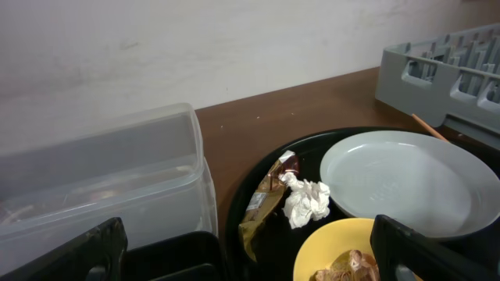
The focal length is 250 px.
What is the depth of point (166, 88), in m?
0.57
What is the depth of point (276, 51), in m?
0.60
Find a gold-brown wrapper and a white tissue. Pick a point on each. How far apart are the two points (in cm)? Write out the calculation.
Gold-brown wrapper: pixel (271, 188), depth ≈ 31.4 cm
White tissue: pixel (306, 203), depth ≈ 27.1 cm
Offset in the image plane ≈ 3.5 cm
Depth offset = 31.4 − 27.1 = 4.3 cm
Straight-line distance = √(offset in the image plane² + depth offset²) = √(3.5² + 4.3²) = 5.5 cm
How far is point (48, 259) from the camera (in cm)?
6.4
